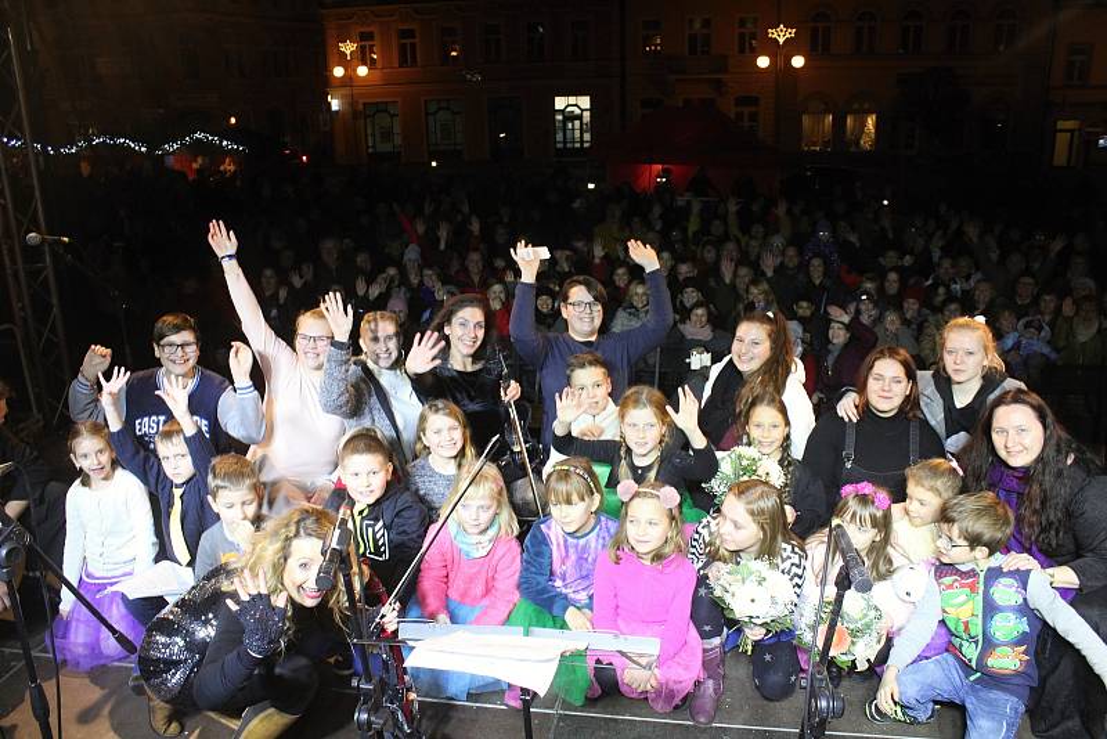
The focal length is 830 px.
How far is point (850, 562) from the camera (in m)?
2.007
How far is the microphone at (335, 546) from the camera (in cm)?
214.1
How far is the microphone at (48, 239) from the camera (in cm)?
580.9
